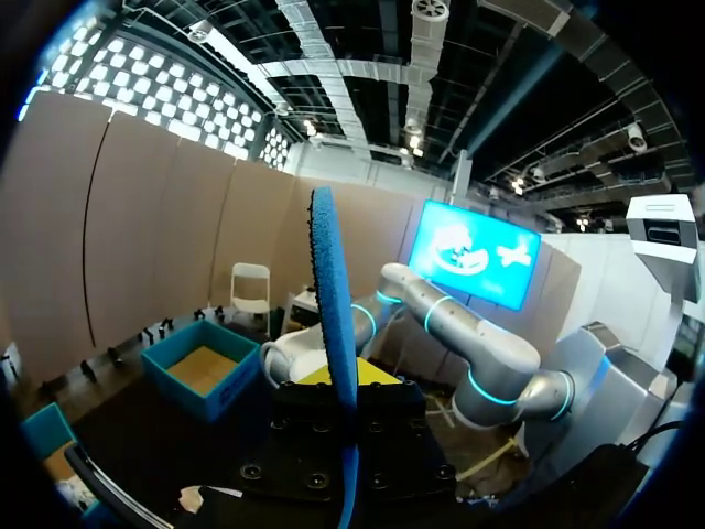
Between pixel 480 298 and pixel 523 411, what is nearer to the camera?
pixel 523 411

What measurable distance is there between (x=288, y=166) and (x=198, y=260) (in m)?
6.159

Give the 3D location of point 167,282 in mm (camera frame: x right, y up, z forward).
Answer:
(-1742, -120, 1719)

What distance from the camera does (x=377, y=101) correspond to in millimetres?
4274

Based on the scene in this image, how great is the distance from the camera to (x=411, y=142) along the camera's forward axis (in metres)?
5.339

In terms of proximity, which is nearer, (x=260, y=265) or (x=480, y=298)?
(x=480, y=298)

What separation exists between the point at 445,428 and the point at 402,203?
87.08 inches

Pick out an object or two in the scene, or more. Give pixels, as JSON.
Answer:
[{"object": "insole", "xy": [333, 320]}]

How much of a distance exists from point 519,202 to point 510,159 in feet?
7.745

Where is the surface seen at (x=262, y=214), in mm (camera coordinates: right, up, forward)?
(-1013, 641, 2497)

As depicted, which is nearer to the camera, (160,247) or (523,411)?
(523,411)

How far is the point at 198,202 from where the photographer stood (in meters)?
1.853

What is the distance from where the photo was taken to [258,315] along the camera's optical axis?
9.068 ft

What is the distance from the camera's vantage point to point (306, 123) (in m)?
5.778

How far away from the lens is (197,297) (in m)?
2.183

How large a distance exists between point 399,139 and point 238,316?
584.1 cm

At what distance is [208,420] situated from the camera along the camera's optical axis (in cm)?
49.1

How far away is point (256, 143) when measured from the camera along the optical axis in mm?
5410
